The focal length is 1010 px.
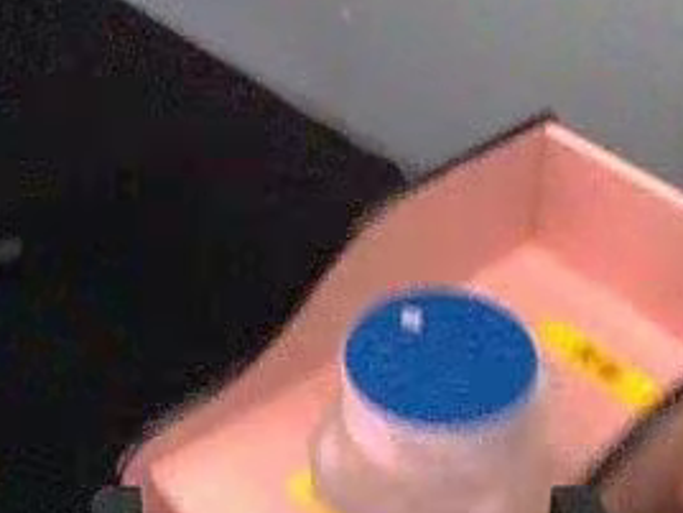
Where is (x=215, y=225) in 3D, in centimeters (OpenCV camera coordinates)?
(-6.9, -1.7, 54.7)

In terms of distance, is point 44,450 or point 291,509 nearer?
point 291,509

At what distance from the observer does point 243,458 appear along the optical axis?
320mm

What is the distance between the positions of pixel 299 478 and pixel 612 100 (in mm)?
226

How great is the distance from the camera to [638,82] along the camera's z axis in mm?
422

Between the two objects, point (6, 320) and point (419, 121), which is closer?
point (6, 320)

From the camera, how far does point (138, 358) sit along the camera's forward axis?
474mm

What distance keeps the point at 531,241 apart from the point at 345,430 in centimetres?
14.1

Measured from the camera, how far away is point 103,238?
0.542 meters

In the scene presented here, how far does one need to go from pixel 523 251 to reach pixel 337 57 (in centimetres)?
23.8

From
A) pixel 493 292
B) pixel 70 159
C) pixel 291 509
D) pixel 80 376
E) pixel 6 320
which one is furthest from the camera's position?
pixel 70 159

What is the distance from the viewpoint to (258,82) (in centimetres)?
66.3

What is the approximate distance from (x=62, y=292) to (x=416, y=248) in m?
0.234

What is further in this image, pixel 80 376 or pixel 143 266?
pixel 143 266

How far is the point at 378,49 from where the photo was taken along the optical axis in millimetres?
551

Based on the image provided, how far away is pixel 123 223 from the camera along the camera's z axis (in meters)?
0.553

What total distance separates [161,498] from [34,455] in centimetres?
13.0

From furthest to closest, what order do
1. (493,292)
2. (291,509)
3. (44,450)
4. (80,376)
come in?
(80,376) > (44,450) > (493,292) > (291,509)

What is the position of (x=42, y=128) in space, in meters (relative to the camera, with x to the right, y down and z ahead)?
(-0.191, -0.082, 0.630)

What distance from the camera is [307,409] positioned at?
0.335 m

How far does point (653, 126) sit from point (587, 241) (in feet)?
0.294

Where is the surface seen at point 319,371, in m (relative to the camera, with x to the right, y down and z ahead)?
(-0.008, 0.039, 0.348)

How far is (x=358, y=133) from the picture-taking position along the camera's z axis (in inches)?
23.89
